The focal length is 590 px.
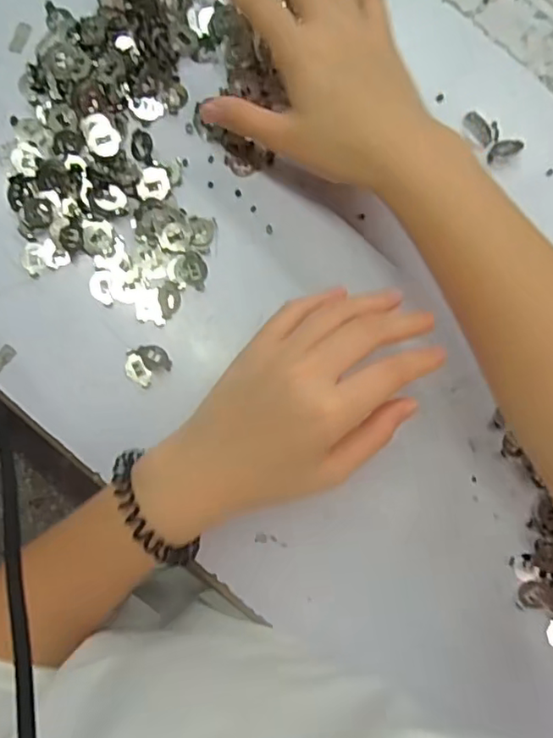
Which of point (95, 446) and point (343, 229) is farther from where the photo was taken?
point (343, 229)

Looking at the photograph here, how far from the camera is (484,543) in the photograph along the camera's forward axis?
1.185ft

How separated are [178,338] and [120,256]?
0.061 m

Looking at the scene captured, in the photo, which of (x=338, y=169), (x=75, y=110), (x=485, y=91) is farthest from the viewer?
(x=485, y=91)

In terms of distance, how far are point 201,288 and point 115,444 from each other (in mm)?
107

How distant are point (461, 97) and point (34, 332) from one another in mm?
302

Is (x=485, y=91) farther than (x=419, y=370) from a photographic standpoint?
Yes

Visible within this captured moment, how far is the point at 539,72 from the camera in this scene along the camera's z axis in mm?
405

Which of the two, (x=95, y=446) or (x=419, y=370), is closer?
(x=419, y=370)

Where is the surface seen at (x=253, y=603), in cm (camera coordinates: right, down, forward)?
(-1.5, 14.1, 33.8)

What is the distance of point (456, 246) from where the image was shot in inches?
12.10

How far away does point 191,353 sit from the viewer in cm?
35.1

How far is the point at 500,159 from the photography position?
0.393 meters

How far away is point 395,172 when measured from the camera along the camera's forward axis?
315 mm

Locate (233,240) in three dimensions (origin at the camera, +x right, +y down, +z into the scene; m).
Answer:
(-0.029, -0.076, 0.365)

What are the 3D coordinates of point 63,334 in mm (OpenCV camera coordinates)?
(-129, -20, 344)

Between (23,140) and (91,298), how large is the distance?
104 mm

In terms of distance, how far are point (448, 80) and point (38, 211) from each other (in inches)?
10.48

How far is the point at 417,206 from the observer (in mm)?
314

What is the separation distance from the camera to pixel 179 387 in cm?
34.7

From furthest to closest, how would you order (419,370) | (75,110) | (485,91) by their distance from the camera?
(485,91) → (75,110) → (419,370)

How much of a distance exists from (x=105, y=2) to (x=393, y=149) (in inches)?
8.17

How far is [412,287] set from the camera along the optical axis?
367mm
